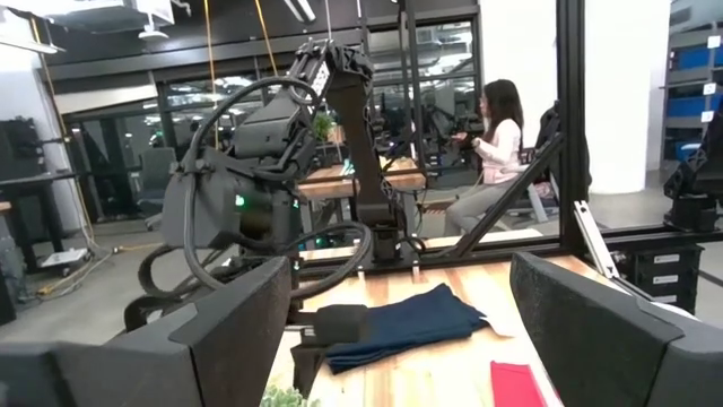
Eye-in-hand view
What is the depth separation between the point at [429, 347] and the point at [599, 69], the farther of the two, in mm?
approx. 2919mm
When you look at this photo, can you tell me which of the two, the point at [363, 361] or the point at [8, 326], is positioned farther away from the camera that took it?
the point at [8, 326]
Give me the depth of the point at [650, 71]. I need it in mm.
approx. 3362mm
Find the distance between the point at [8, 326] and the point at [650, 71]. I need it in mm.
approx. 5420mm
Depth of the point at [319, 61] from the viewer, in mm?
approx. 432mm
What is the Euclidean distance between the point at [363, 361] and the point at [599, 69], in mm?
approx. 3953mm
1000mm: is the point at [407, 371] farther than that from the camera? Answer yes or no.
no
